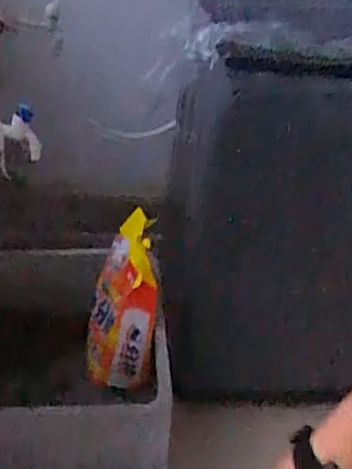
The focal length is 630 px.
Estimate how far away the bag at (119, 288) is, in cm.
131.7
